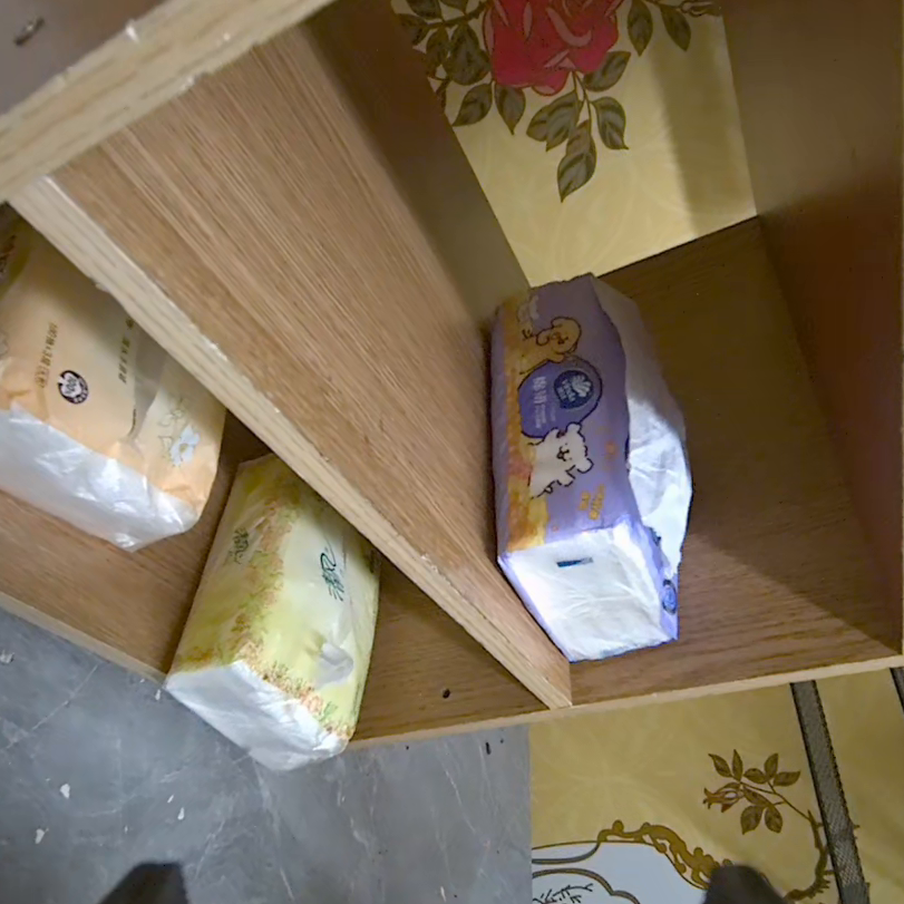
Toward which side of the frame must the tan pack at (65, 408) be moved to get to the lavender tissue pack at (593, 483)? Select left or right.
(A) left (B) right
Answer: B
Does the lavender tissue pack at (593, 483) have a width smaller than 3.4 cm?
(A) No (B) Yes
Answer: A
